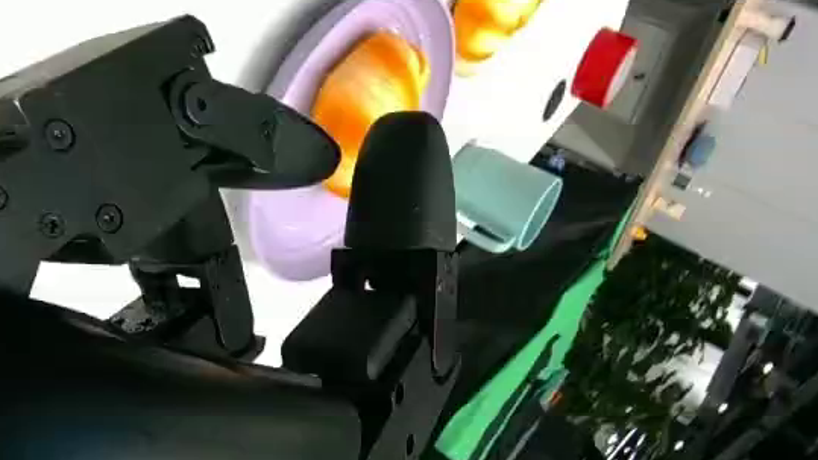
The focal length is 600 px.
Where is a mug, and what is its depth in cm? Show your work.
Pixel: (507, 198)
Edges: (478, 245), (513, 160)
Size in the image = √((513 − 478)² + (245 − 160)²) = 92 px
Real size ≈ 9.2 cm
Distance = focal length × real size / size in the image = 600 × 9.2 / 92 = 60.0 cm
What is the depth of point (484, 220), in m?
0.573
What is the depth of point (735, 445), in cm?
470.0
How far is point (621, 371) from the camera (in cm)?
408.6
